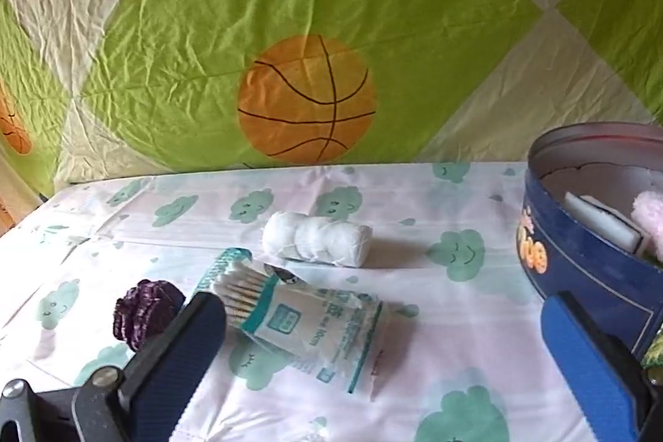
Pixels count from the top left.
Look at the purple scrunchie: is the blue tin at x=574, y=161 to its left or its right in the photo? Right
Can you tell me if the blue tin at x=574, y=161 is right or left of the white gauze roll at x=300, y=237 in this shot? Right
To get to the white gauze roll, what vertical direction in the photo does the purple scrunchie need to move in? Up
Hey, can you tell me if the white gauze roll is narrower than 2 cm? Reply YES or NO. NO
